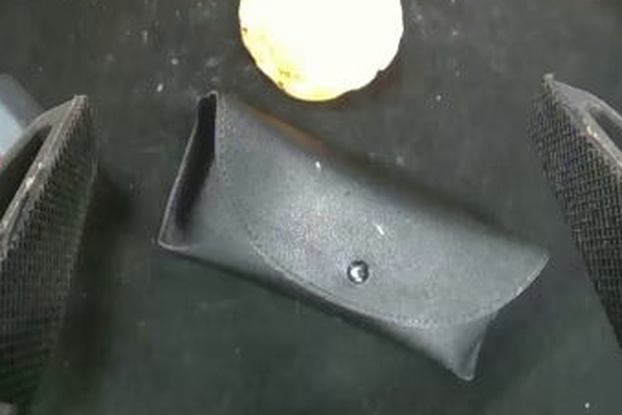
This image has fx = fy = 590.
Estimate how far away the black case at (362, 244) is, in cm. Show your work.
Physical size ≈ 15.8 cm
Edges: (181, 165), (502, 306)
Apparent size = √((502 − 181)² + (306 − 165)²) = 351 px
Depth = focal length × physical size / apparent size = 590 × 15.8 / 351 = 26.6 cm
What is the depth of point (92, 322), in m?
0.248
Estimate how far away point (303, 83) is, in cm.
28.3
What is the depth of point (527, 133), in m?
0.331
